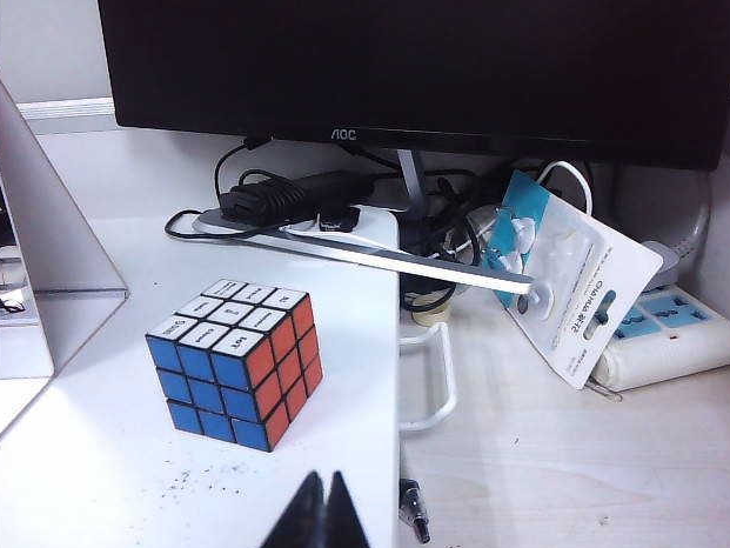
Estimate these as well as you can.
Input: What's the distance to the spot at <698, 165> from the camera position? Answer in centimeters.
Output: The spot at <698, 165> sits about 34.6 cm away.
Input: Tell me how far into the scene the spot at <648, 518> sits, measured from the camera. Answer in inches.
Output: Estimated at 10.7 in.
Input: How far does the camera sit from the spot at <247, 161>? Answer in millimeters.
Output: Close to 589 mm.
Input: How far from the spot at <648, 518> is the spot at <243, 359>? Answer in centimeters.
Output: Looks like 21.9 cm.
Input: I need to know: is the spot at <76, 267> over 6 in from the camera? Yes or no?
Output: Yes
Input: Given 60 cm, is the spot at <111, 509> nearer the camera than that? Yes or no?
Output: Yes
